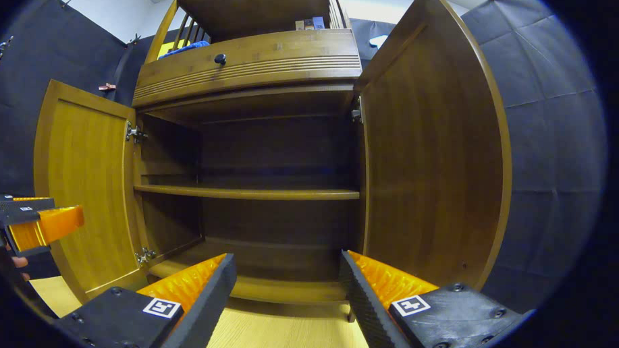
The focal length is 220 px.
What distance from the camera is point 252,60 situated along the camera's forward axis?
366 mm

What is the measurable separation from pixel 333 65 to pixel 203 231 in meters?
0.746

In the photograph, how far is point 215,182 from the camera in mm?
694

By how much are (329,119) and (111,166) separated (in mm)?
647

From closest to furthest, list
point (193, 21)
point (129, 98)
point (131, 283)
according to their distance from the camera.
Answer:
point (131, 283) → point (193, 21) → point (129, 98)

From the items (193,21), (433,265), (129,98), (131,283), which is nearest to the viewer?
(433,265)

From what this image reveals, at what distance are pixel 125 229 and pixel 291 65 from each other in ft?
1.825

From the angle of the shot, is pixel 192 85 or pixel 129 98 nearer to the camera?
pixel 192 85

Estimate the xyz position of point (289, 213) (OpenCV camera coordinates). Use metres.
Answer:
(-0.064, 0.152, 0.715)

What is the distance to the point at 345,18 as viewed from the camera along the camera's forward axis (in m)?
0.364

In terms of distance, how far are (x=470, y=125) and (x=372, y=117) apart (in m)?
0.198

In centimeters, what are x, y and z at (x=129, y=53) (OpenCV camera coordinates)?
(-101.6, -77.0, 71.3)

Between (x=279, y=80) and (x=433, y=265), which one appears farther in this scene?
(x=279, y=80)

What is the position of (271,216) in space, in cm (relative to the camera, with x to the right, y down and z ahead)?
(-12.6, 16.5, 71.5)

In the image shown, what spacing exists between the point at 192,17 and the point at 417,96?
89.9 cm

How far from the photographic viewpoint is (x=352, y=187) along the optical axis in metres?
0.437

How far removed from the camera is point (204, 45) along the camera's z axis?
41.3 cm

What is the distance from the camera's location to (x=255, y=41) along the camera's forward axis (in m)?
0.367

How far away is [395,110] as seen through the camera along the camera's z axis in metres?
0.228

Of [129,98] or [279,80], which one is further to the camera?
[129,98]

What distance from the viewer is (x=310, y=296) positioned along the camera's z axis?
0.420 m

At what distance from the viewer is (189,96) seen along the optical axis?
0.378 metres

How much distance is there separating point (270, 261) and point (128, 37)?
159.3 cm
